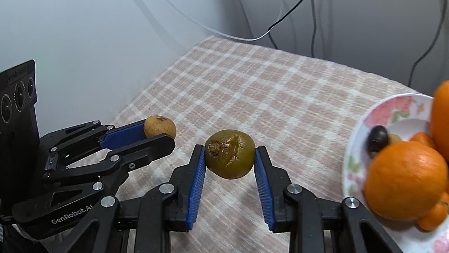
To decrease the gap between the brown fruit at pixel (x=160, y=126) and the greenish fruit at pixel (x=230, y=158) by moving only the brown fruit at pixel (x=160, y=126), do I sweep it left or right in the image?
Right.

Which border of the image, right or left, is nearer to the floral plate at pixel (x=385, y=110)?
Right.

